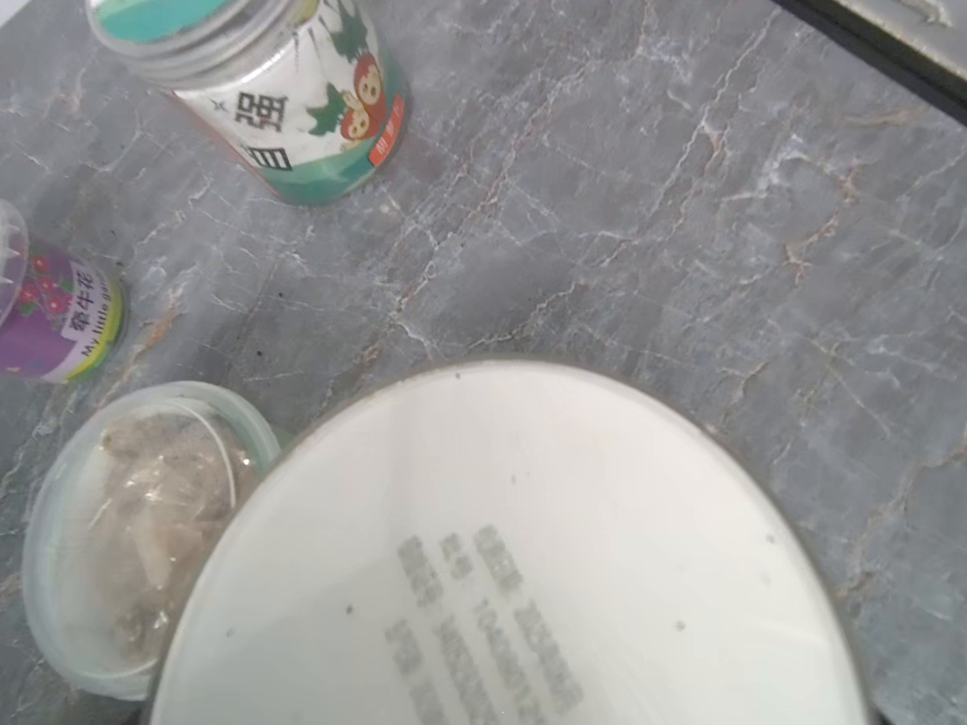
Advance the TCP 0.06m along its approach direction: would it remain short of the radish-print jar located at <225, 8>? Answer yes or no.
yes

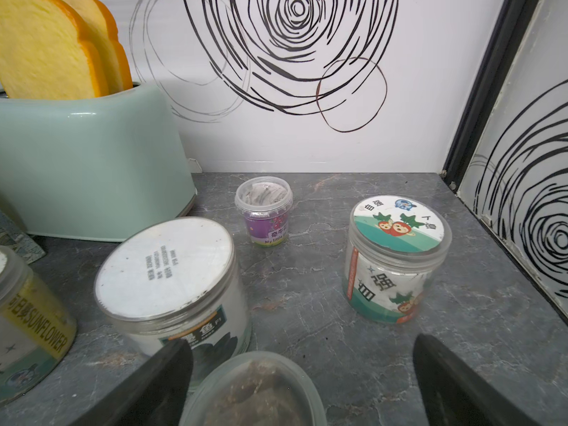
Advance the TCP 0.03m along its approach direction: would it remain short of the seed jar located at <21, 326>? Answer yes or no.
yes

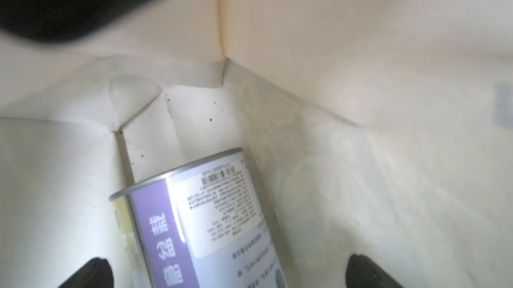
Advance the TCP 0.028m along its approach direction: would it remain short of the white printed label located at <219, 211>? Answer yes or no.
no

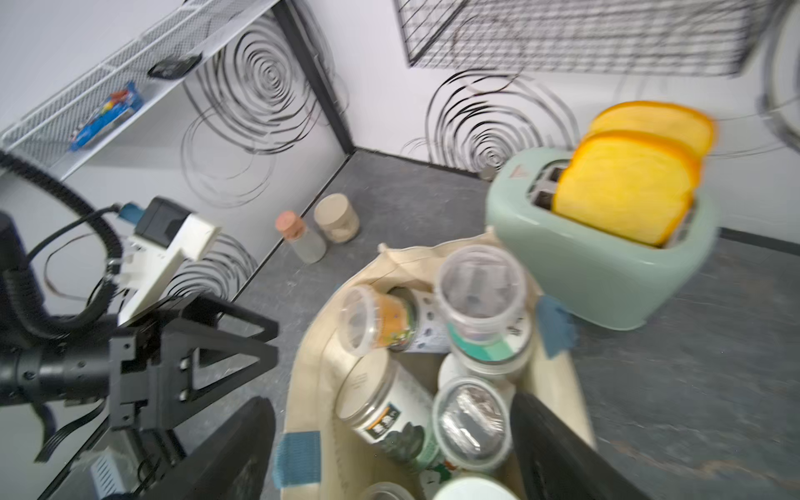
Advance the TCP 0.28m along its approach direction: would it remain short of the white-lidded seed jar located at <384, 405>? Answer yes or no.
no

